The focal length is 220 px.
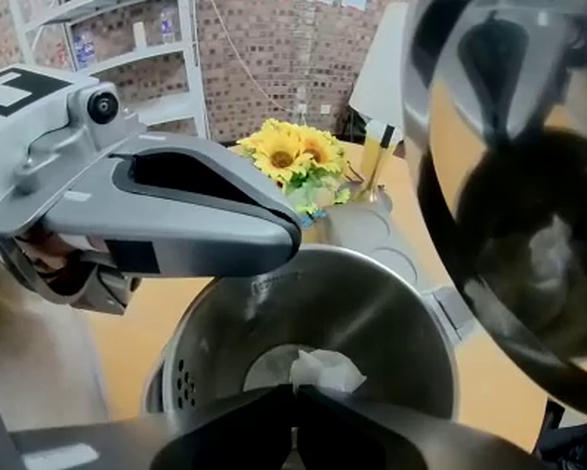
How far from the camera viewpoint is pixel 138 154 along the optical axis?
0.11 m

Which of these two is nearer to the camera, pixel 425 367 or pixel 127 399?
pixel 425 367

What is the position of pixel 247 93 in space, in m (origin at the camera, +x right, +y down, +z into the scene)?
(-0.409, -1.291, 1.915)

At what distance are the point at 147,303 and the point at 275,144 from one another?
0.33 meters

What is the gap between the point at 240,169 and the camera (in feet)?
0.39

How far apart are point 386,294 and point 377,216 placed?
0.927ft

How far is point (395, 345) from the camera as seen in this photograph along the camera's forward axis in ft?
0.40

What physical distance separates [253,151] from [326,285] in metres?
0.29

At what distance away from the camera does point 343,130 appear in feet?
7.75

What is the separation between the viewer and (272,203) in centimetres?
10.4

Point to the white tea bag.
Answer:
[326, 371]

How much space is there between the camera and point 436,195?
0.253 feet

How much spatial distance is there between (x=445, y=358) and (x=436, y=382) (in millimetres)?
15

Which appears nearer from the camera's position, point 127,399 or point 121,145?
point 121,145

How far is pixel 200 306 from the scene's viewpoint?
0.10 metres

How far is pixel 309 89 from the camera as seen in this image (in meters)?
2.02

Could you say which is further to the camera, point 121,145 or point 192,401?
point 121,145

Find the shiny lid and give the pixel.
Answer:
(569, 157)

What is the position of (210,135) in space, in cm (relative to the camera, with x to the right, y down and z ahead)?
(-79.7, -99.0, 209.8)
